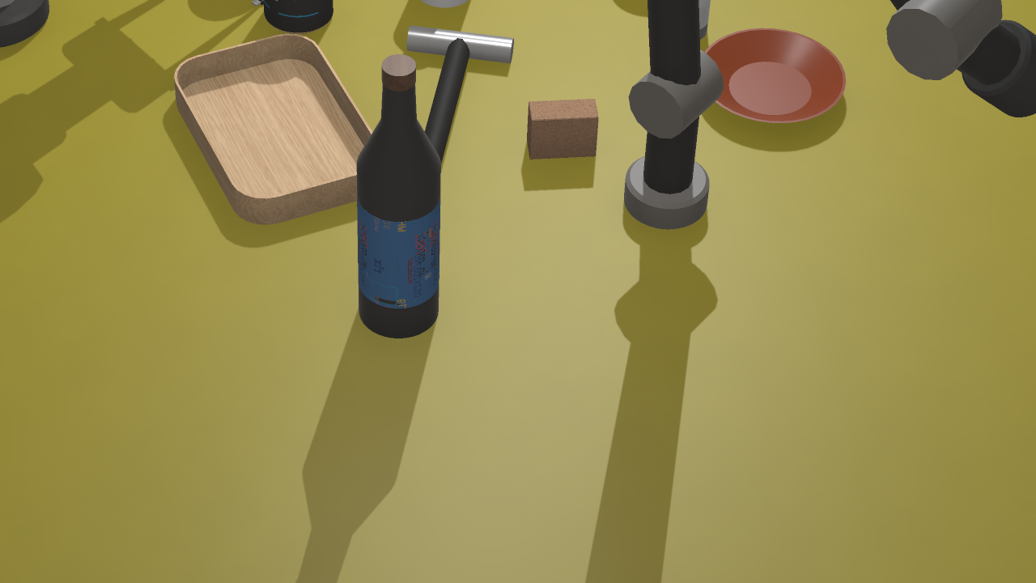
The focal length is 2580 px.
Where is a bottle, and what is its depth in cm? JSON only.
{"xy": [398, 214], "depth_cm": 231.4}
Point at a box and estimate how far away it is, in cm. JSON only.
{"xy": [562, 129], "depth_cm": 258.8}
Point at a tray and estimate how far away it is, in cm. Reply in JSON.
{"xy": [273, 126], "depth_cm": 263.1}
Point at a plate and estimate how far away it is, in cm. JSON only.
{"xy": [776, 75], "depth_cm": 271.4}
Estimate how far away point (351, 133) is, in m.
2.628
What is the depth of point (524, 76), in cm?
270.6
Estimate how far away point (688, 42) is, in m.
2.409
